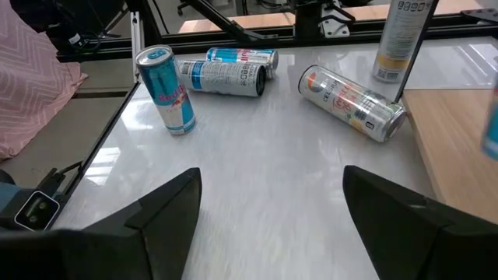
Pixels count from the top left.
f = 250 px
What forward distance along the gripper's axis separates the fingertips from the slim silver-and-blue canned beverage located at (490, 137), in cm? 10.6 cm
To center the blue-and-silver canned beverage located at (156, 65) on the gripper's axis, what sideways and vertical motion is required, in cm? Left 13.1 cm, up 2.9 cm
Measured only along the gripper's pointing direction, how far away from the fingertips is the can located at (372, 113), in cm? 22.9 cm
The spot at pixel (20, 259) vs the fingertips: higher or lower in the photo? Lower
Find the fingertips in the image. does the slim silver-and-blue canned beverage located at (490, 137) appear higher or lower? Higher
